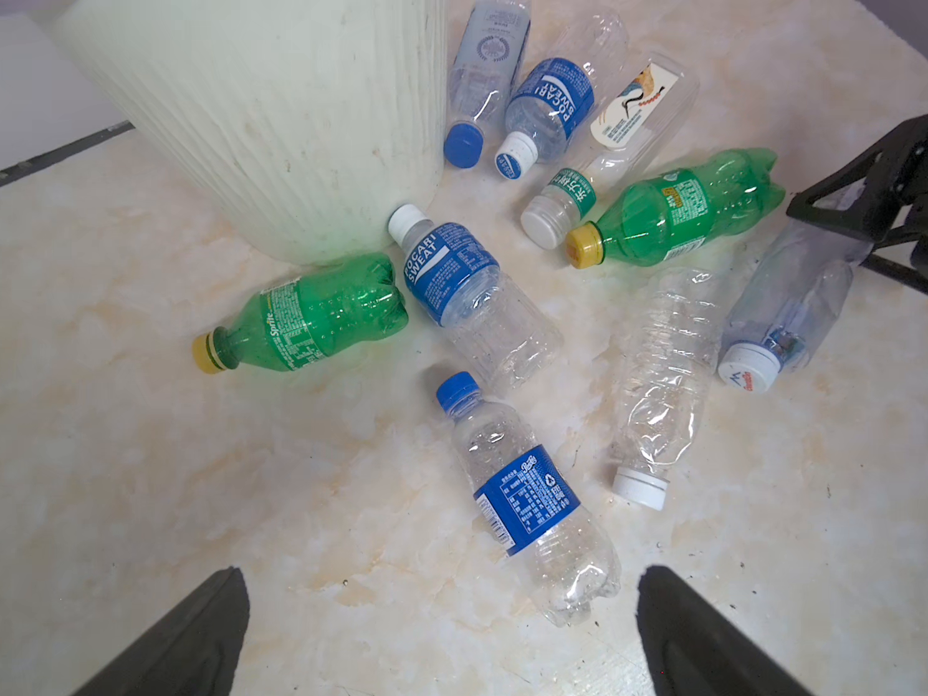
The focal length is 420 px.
If the green bottle @ 698,204 is going to bump into the blue cap @ 465,138 by moving sideways, it has to move which way in the picture, right or left?
Answer:
left
If the green bottle @ 698,204 should be pushed away from the blue cap @ 465,138, do the fingers go on its left or right side in the camera image?
Answer:
left
